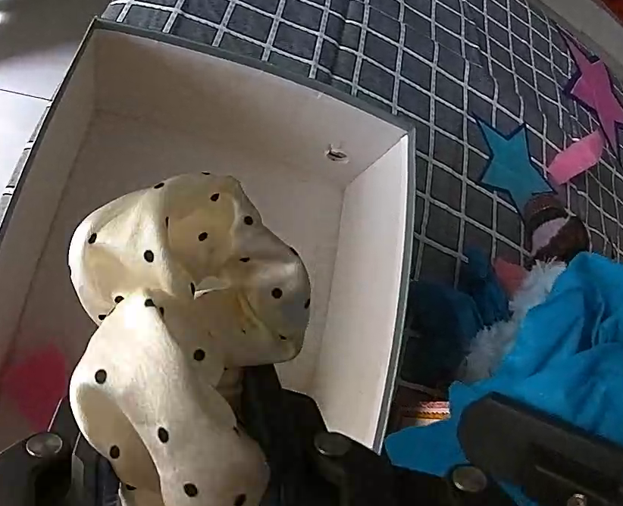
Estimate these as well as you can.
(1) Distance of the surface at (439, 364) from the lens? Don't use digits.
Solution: thirteen inches
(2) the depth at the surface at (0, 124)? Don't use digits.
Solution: thirty inches
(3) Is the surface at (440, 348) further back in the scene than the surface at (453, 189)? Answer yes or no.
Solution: no
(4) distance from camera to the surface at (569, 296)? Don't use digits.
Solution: four inches
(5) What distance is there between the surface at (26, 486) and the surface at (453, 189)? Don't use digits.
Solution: sixteen inches
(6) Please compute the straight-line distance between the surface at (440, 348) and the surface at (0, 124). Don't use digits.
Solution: thirty-six inches
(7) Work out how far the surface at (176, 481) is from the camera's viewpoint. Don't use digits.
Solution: three inches
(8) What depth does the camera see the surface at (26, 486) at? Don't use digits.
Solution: two inches
